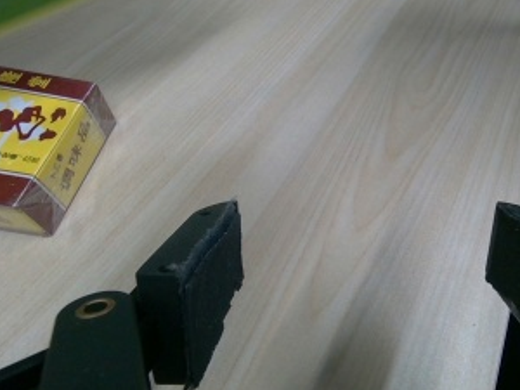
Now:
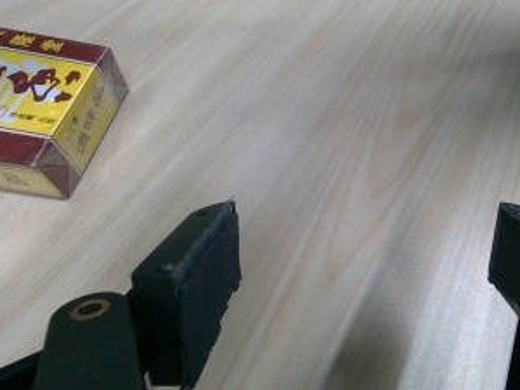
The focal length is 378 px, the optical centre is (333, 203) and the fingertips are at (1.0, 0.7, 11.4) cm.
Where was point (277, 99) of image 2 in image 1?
[264, 129]
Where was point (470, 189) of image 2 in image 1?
[460, 209]
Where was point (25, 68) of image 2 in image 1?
[11, 106]
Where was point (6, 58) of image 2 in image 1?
out of view
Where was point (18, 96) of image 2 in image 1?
[3, 134]
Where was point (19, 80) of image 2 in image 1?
[5, 118]
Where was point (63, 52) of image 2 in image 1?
[49, 89]
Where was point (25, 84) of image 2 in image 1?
[10, 122]
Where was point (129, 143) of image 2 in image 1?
[115, 176]
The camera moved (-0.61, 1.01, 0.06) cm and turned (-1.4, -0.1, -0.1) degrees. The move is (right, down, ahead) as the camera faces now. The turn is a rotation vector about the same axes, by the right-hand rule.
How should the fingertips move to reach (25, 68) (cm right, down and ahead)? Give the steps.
In image 1: (11, 106)
Lens distortion: small
Without the rotation = (11, 106) rotated by (1.4, 0.1, 0.1) degrees = (10, 96)
Parallax in y = 96 - 68 = 28 px
Pixels from centre = 96 - 203 = -107 px
Depth = (focal length × move down - pixels from centre × move ahead) / parallax = (378 × 1.01 - (-107) × 0.06) / 28 = (381.78 - (-6.42)) / 28 = 388.2 / 28 = 13.9 cm
Right of the camera ≈ -11.5 cm
Down from the camera ≈ -5.0 cm
From the fingertips = (right, down, depth) - fingertips = (-11.5, -5.0, 13.9) - (1.0, 0.7, 11.4) = (-12.5, -5.7, 2.5) cm
Between the fingers? no
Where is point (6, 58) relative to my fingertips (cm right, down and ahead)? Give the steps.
In image 1: out of view, so can't triangulate
Depth by eye ≈ 14.1 cm
Right of the camera = (x - centre x) × depth / focal length = (6 - 333) × 14.1 / 378 = -12.2 cm
Down from the camera = (y - centre y) × depth / focal length = (58 - 203) × 14.1 / 378 = -5.4 cm
From the fingertips = (right, down, depth) - fingertips = (-12.2, -5.4, 14.1) - (1.0, 0.7, 11.4) = (-13.2, -6.1, 2.7) cm
Between the fingers? no
